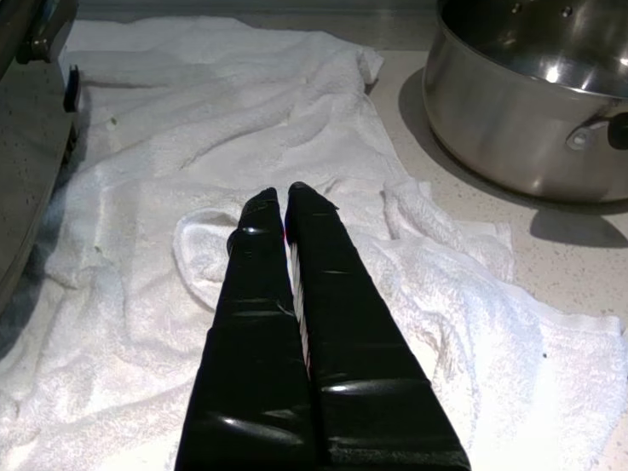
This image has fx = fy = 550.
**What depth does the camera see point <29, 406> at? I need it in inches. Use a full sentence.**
Point <29, 406> lies at roughly 12 inches from the camera.

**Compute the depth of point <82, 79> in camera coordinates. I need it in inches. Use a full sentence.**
From where the picture was taken, point <82, 79> is about 21 inches away.

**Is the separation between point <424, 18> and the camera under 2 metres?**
Yes.

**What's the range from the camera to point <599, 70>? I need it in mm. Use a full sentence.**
Point <599, 70> has a depth from the camera of 579 millimetres.

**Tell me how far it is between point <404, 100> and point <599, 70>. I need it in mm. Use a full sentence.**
The distance separating point <404, 100> and point <599, 70> is roughly 190 millimetres.

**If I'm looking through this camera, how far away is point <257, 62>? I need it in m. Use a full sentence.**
The camera sees point <257, 62> at a depth of 0.58 metres.

